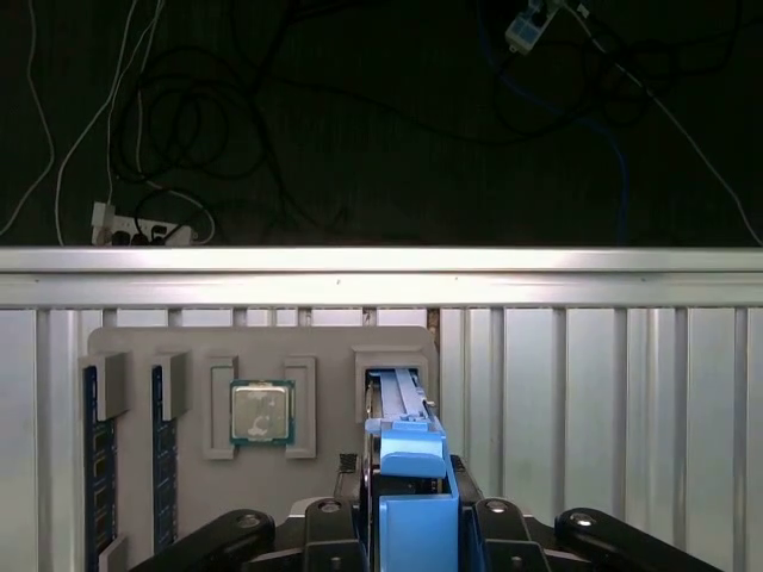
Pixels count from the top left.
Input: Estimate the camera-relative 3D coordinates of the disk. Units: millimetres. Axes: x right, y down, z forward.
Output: (7, 59, 119)
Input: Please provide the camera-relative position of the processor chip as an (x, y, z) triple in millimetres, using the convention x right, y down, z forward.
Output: (-70, 70, 271)
